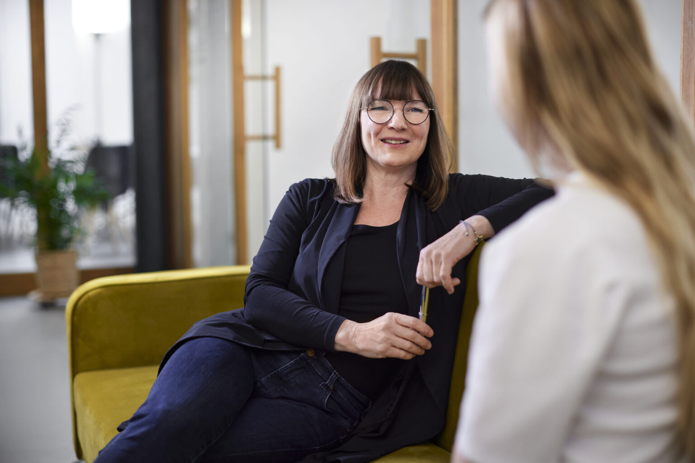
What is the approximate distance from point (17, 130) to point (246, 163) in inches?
98.3

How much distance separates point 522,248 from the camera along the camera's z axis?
20.8 inches

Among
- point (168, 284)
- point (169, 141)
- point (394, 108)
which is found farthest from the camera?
point (169, 141)

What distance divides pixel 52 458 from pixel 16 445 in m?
0.22

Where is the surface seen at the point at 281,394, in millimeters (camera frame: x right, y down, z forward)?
(-150, 372, 1315)

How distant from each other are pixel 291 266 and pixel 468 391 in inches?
38.5

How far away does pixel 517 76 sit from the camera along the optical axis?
60 cm

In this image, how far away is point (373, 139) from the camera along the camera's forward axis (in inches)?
58.5

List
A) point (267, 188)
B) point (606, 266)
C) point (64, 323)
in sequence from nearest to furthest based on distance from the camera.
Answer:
point (606, 266), point (267, 188), point (64, 323)

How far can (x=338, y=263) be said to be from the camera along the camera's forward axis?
139 cm

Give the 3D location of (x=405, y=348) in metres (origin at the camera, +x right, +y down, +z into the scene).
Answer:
(0.12, 0.25, 1.22)

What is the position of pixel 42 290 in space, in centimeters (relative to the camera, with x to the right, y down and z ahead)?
(-234, 45, 443)

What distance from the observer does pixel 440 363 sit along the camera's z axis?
1.26 metres

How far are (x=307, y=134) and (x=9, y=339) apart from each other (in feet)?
7.65

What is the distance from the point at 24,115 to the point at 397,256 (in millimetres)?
4688

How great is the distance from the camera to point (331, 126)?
2.66m

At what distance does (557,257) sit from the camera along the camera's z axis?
0.52m

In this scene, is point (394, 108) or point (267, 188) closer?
point (394, 108)

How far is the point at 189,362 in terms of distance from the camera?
1.27m

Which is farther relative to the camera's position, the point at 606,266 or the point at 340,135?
the point at 340,135

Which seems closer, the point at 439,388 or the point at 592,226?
the point at 592,226

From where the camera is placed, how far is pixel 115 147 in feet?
17.4

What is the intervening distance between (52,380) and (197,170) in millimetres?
1961
